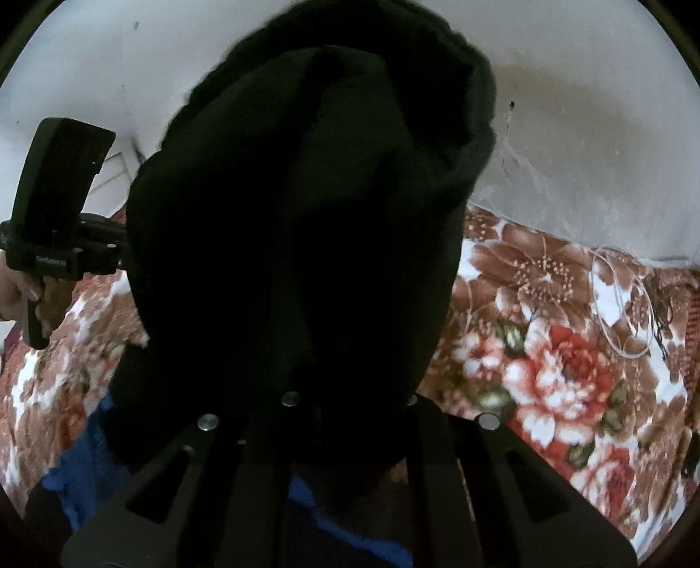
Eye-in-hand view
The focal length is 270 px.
Tell me how far into the scene pixel (501, 200) sits, measured from the camera.
[A] 849 millimetres [B] 1868 millimetres [C] 386 millimetres
[C]
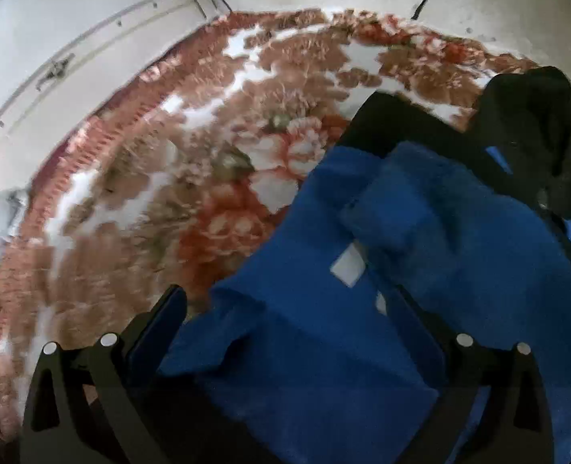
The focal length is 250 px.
Tell me how far into the scene pixel (337, 276) sits, measured from the camera.
[A] 36 millimetres [B] 172 millimetres [C] 79 millimetres
[B]
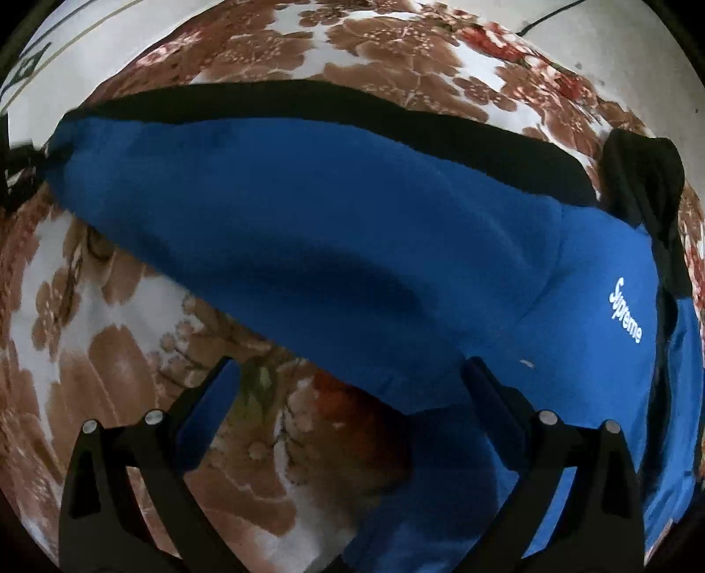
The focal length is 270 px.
Tell me how far into the scene pixel (318, 515) sits, measured from the camera.
[A] 193 millimetres [B] 98 millimetres [C] 50 millimetres
[B]
